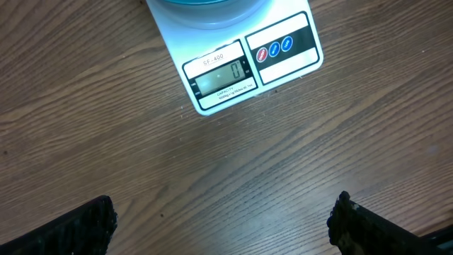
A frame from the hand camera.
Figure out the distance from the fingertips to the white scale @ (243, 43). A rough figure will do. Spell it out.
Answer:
nineteen centimetres
